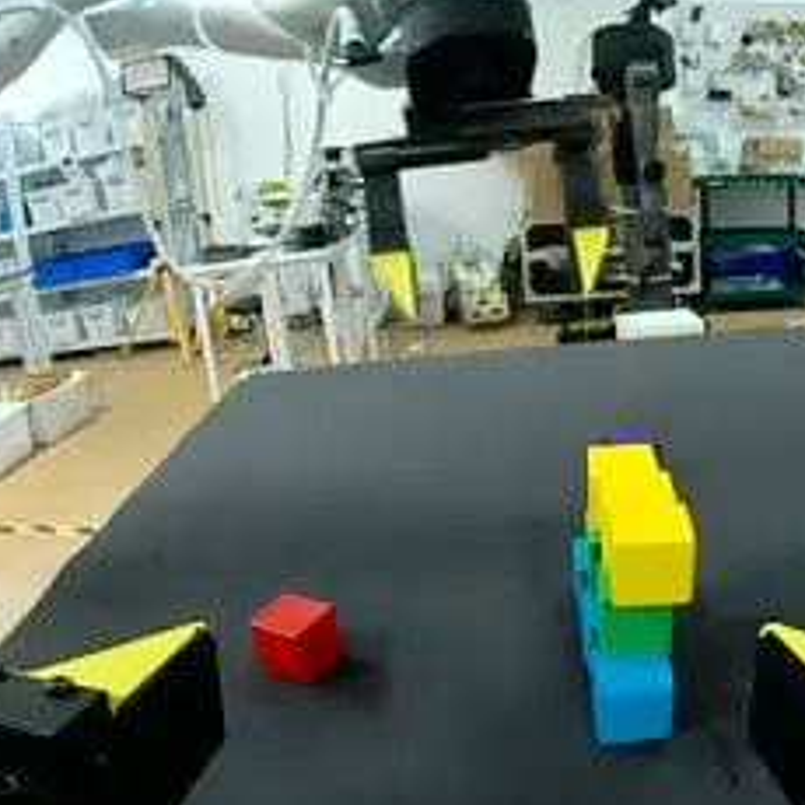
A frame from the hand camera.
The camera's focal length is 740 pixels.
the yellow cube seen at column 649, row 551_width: 3.4 cm
